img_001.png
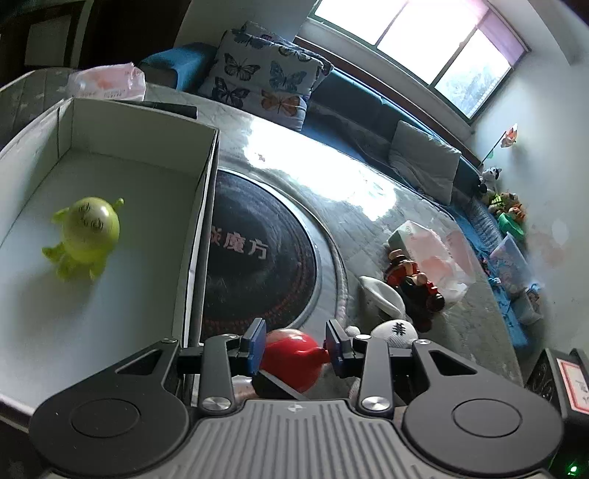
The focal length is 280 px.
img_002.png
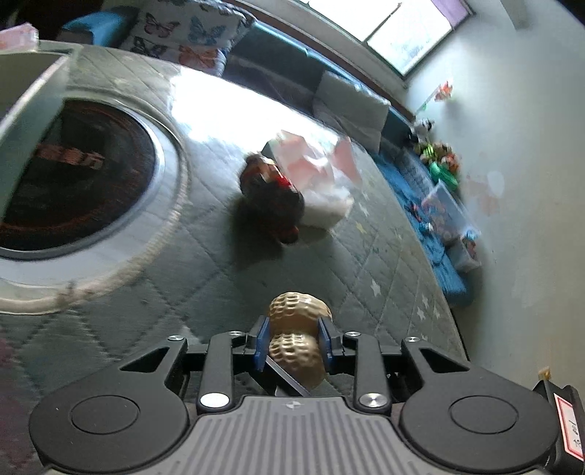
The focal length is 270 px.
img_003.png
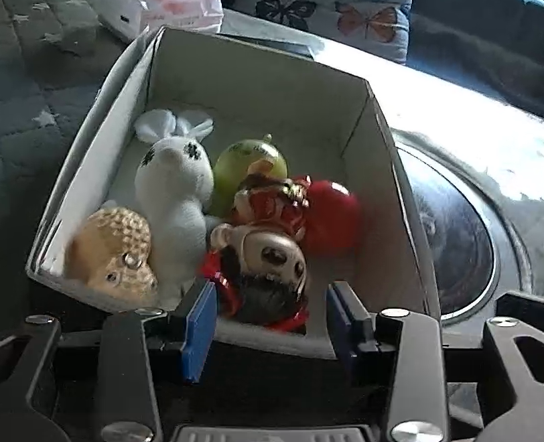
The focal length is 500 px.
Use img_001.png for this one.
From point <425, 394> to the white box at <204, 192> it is 7.3 in.
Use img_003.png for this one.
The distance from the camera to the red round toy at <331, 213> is 12.2 in.
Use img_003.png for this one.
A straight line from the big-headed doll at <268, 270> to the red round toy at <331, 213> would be 2.9 in long.
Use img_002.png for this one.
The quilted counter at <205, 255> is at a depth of 8.7 in.
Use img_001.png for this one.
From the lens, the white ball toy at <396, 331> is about 9.1 in away.
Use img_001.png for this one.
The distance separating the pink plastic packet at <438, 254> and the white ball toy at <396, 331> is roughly 6.1 in.
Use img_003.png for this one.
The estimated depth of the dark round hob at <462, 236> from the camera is 16.5 in.
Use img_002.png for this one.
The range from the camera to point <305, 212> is 11.5 in.
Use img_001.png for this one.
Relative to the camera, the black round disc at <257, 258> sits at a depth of 10.9 in.
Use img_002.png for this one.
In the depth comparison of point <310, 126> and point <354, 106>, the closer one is point <310, 126>.
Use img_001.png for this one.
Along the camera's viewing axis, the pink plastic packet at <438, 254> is 13.0 in out.
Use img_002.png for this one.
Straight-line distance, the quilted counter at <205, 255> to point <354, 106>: 73.9 in.
